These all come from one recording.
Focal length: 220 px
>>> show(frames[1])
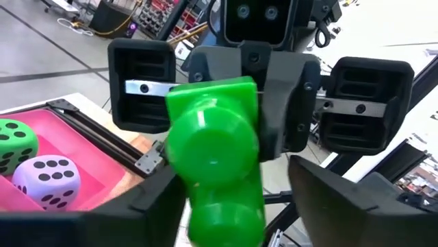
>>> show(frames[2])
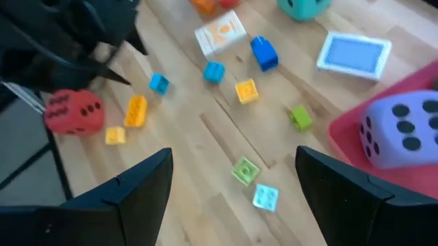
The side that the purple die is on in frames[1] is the left.
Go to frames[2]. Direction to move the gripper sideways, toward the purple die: right.
